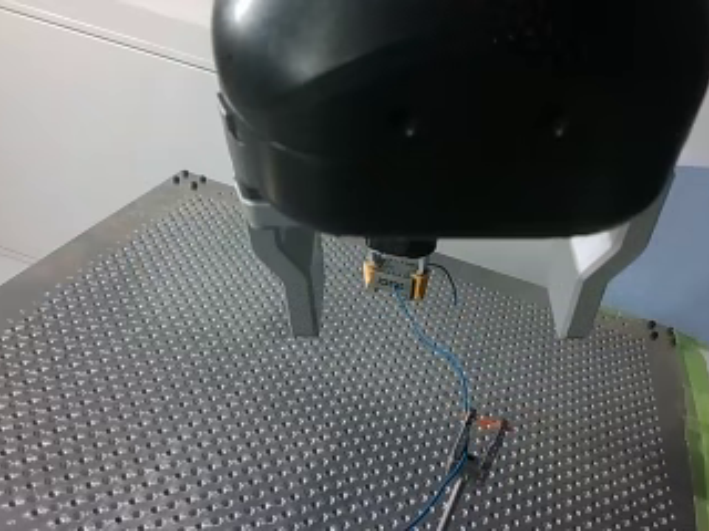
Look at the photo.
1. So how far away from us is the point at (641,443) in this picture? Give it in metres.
0.757 m.
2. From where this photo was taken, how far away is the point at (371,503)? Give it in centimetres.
61.0 cm.
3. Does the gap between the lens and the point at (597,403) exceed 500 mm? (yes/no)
Yes.
